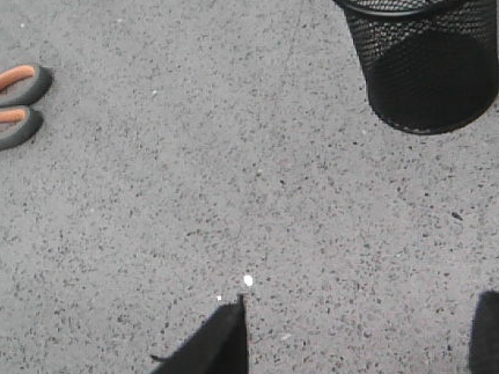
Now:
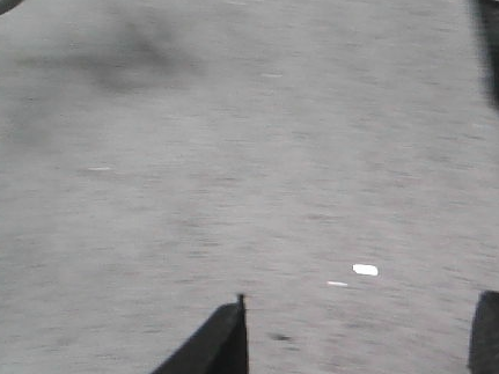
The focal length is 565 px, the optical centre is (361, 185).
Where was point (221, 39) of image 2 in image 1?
[107, 58]
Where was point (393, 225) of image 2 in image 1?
[276, 232]
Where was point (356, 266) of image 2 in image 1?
[237, 278]
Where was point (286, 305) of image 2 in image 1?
[168, 321]
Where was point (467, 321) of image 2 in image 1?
[345, 321]
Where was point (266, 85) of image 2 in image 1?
[153, 101]
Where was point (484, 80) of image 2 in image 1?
[363, 88]
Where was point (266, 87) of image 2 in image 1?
[153, 103]
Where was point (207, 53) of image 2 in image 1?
[93, 72]
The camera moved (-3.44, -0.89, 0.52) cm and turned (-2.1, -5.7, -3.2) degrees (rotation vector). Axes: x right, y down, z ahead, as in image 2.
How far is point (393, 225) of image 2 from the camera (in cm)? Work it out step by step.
Same point in image 1: (276, 232)
Lens distortion: small
Without the rotation = (276, 232) rotated by (2.1, 5.7, 3.2) degrees = (331, 208)
Disparity in x = 331 - 393 = -62 px
Pixels from centre = 331 - 361 = -30 px
Depth = (focal length × move right - pixels from centre × move ahead) / disparity = (565 × (-3.44) - (-30) × 0.52) / (-62) = (-1943.6 - (-15.6)) / (-62) = -1928 / (-62) = 31.1 cm
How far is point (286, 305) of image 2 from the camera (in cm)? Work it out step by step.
Same point in image 1: (168, 321)
Lens distortion: small
Without the rotation = (168, 321) rotated by (2.1, 5.7, 3.2) degrees = (224, 287)
Disparity in x = 224 - 286 = -62 px
Pixels from centre = 224 - 361 = -137 px
Depth = (focal length × move right - pixels from centre × move ahead) / disparity = (565 × (-3.44) - (-137) × 0.52) / (-62) = (-1943.6 - (-71.24)) / (-62) = -1872.36 / (-62) = 30.2 cm
